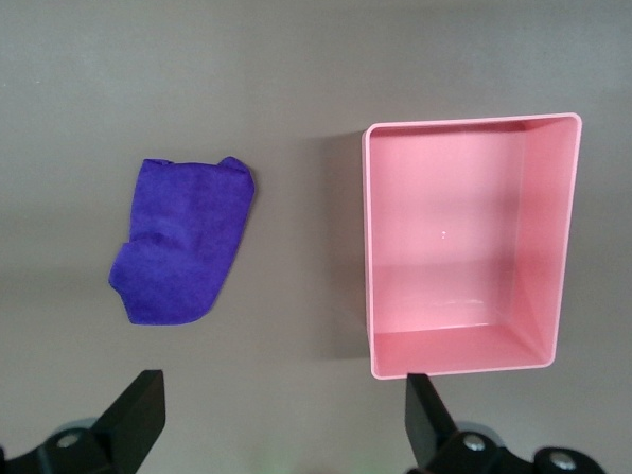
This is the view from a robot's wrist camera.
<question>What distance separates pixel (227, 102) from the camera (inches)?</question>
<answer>20.7</answer>
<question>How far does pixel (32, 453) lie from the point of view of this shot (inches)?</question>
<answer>4.1</answer>
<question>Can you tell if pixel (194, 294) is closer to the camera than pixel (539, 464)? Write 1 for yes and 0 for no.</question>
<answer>0</answer>
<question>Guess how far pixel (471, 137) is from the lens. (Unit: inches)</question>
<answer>21.5</answer>
